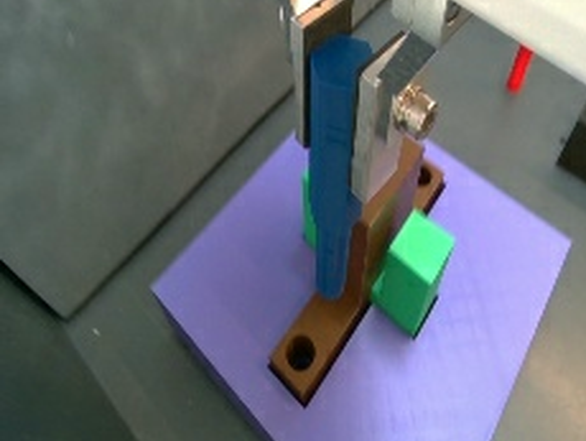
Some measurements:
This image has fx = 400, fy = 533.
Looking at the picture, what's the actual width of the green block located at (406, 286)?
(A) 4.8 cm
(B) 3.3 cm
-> B
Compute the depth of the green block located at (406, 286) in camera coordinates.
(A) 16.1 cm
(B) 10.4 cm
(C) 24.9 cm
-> C
